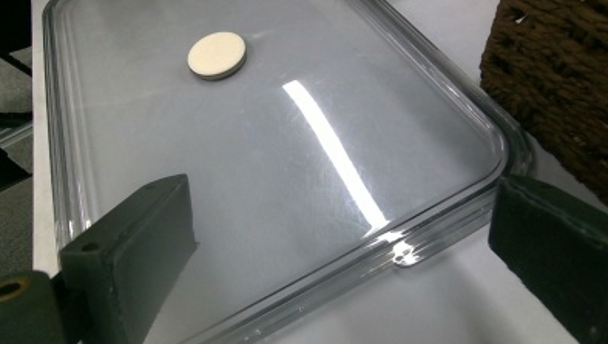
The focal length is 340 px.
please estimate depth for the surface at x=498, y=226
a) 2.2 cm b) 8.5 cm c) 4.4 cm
b
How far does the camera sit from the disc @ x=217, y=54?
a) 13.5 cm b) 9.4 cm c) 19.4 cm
c
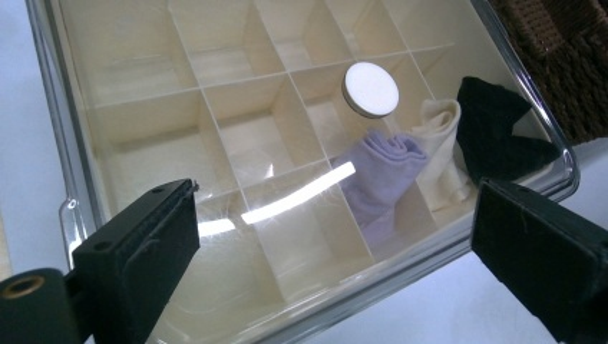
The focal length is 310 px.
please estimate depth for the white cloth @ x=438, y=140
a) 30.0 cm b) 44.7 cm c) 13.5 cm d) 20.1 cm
d
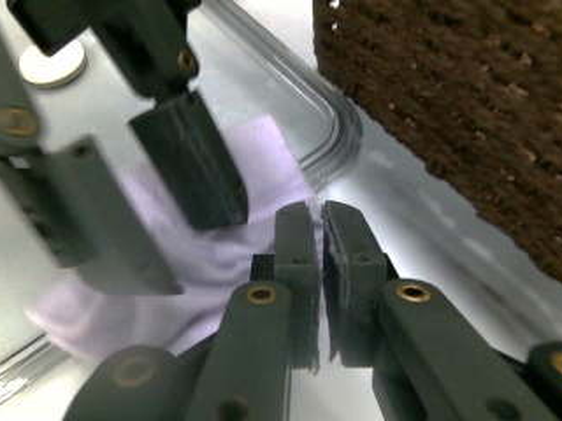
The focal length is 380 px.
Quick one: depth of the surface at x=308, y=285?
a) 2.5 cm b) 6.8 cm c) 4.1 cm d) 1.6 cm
b
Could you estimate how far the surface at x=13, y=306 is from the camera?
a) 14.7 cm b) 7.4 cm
a
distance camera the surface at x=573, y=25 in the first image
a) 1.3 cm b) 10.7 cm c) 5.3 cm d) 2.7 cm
b
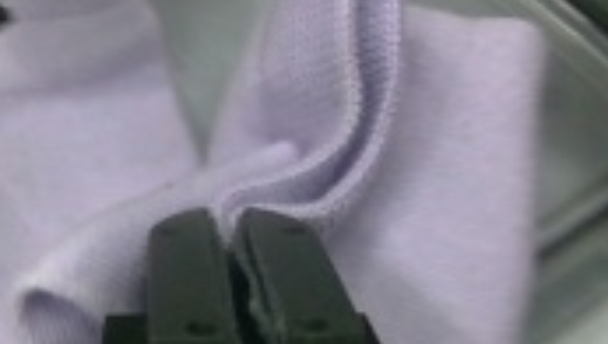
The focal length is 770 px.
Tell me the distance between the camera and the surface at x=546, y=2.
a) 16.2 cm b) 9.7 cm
a
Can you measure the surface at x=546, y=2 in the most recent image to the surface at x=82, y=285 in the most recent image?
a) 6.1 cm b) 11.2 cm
b
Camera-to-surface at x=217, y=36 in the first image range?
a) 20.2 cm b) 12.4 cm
a
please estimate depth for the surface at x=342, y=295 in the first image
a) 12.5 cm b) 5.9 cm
a
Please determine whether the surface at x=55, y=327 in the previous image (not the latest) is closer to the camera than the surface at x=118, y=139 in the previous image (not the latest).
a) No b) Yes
b
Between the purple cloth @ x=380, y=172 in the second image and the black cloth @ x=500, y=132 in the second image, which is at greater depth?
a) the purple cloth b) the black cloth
b
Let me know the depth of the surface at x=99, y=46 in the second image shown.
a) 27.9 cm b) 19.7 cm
b
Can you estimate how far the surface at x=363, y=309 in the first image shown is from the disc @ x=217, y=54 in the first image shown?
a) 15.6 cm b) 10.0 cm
a
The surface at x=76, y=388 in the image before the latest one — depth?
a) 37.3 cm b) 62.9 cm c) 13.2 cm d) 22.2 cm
c
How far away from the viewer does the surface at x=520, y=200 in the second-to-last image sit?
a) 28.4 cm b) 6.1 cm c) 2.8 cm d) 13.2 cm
d
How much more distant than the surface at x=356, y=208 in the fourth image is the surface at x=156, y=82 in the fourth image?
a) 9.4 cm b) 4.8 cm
b
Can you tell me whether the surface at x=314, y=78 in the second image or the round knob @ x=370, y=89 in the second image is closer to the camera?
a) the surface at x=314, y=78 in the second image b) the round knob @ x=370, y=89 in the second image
b
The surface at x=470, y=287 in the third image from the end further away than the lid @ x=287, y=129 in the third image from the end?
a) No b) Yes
b
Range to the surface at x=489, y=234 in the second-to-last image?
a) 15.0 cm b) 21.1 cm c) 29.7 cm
a
